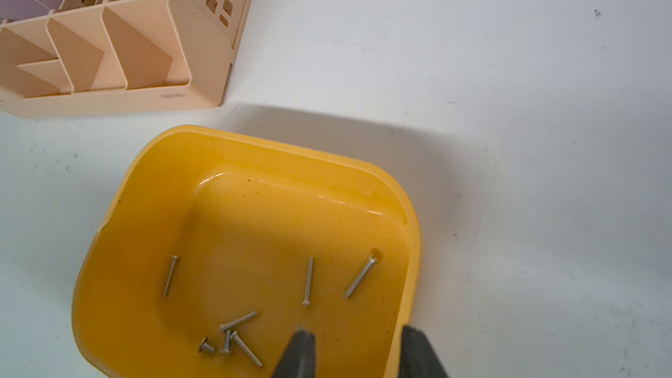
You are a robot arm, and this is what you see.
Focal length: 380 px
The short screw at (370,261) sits 0.27 meters from the camera.
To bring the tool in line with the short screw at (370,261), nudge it right.
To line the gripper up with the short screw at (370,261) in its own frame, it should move 0.02 meters to the right and 0.11 meters down.
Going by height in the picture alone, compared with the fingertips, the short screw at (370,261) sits higher.
